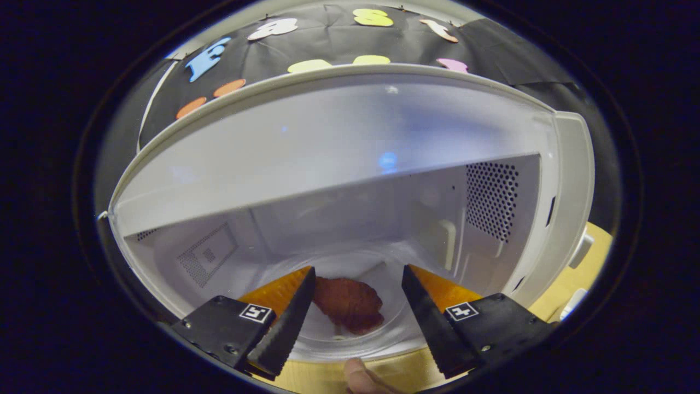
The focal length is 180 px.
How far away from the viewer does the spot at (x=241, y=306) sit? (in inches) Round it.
2 in.
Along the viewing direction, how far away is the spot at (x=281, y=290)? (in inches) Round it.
4 in.
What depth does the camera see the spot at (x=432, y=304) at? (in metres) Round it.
0.07 m.
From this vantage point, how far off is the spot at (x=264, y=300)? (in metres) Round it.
0.08 m.
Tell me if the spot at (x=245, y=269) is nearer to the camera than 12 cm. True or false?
False.
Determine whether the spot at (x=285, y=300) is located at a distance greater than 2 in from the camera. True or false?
True.
